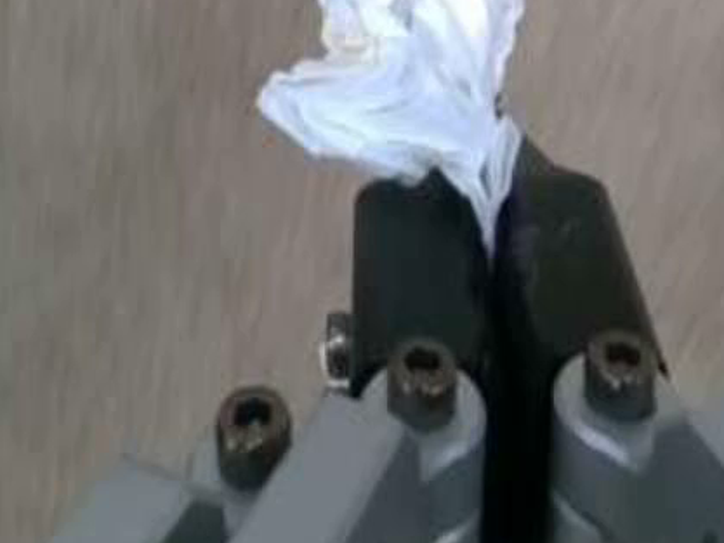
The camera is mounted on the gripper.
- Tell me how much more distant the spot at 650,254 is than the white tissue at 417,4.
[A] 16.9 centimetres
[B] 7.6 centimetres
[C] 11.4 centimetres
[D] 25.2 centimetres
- B
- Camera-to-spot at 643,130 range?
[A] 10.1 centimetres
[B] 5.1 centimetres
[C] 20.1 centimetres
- C
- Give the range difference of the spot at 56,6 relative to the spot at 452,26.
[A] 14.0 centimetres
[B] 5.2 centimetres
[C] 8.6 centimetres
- C
